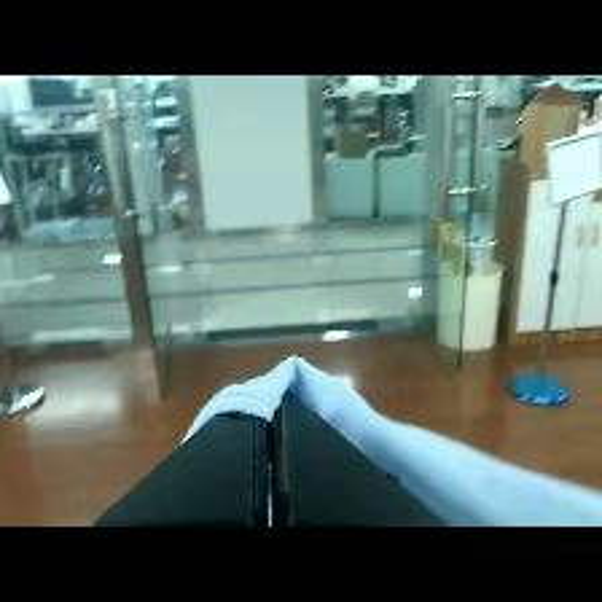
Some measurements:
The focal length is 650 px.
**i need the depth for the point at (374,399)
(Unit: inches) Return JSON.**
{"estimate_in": 49.5}

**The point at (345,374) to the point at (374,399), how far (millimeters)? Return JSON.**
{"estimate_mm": 108}

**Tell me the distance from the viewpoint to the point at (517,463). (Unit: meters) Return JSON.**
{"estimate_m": 1.061}

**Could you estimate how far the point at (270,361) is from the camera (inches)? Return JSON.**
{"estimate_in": 55.3}

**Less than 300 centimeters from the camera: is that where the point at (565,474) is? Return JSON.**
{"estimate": true}

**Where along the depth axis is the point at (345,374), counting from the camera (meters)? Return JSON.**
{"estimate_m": 1.346}

